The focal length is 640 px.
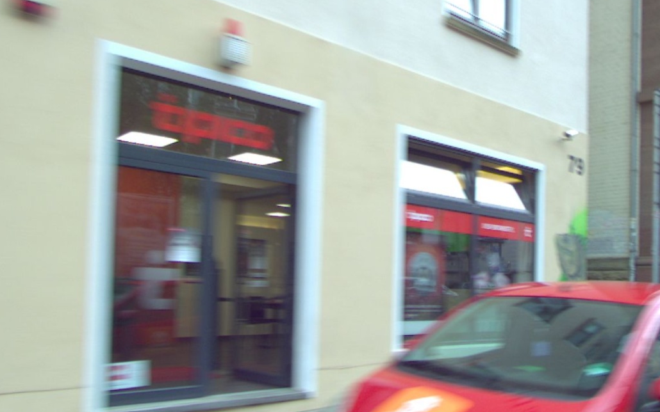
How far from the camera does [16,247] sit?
462 centimetres

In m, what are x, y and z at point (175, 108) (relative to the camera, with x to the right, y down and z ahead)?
(-1.37, -0.82, 5.73)

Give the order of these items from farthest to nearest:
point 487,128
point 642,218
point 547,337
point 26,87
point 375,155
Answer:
point 642,218 > point 487,128 > point 375,155 > point 26,87 > point 547,337

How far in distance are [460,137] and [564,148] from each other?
2.49 meters

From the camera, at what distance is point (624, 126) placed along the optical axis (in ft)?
42.2

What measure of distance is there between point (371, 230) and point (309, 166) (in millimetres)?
1008

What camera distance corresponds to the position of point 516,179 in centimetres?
1049

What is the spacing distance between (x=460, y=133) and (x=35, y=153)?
16.5ft

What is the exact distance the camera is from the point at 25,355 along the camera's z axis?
4565mm

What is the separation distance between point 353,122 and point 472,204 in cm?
222

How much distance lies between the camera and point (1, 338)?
4.49m

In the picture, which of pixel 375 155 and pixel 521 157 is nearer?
pixel 375 155

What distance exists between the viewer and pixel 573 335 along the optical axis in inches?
196

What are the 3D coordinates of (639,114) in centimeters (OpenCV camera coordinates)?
(605, -171, 1261)

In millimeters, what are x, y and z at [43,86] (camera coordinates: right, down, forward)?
(-2136, -855, 4862)

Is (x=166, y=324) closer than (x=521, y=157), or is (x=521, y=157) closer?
(x=521, y=157)

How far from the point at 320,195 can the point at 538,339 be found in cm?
282

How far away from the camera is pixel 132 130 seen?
353 inches

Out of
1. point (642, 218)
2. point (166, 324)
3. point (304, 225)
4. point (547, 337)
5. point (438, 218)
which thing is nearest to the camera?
point (547, 337)

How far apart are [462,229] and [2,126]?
5338mm

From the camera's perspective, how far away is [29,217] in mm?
4711

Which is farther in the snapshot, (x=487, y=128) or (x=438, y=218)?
(x=487, y=128)

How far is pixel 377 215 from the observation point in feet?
23.1
